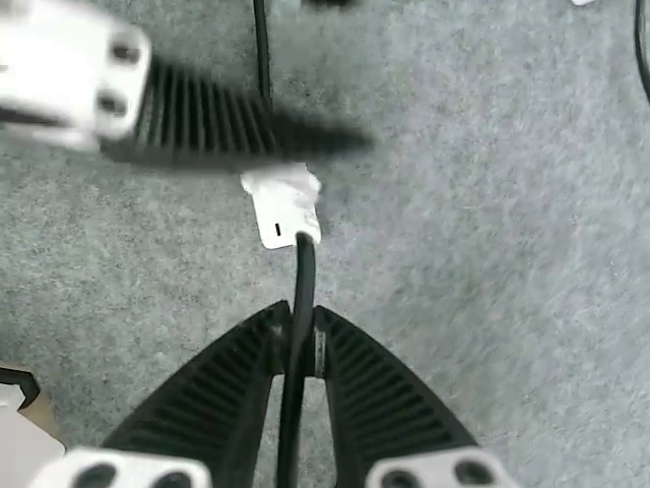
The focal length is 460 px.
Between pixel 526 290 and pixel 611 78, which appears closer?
pixel 611 78

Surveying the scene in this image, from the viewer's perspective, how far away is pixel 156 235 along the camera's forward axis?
240 millimetres

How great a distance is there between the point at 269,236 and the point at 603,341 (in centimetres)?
23.6

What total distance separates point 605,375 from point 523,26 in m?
0.234

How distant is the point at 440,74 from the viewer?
0.240 metres

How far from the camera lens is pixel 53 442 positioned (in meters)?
0.232

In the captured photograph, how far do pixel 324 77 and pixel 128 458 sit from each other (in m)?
0.198

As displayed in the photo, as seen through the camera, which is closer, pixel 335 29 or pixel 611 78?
pixel 335 29

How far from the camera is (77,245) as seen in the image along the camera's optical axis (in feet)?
0.769

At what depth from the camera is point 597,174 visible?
272 millimetres

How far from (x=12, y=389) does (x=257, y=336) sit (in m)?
0.207

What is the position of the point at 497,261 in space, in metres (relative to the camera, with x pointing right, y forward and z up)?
(0.099, 0.278, -0.010)

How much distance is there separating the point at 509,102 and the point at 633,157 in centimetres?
8.8

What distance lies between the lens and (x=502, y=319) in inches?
11.47

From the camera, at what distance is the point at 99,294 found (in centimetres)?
24.3

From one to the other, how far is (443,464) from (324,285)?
0.189m

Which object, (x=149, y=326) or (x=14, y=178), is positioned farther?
(x=149, y=326)

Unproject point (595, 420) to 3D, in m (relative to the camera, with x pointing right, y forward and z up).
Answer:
(0.186, 0.327, -0.125)

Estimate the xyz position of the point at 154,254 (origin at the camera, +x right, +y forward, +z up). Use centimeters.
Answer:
(-9.5, 24.3, -0.5)

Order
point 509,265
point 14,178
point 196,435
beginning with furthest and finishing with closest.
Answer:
point 509,265, point 14,178, point 196,435

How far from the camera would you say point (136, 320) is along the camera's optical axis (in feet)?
0.823

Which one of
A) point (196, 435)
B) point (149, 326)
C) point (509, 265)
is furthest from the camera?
point (509, 265)

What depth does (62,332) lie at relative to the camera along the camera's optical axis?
0.805ft
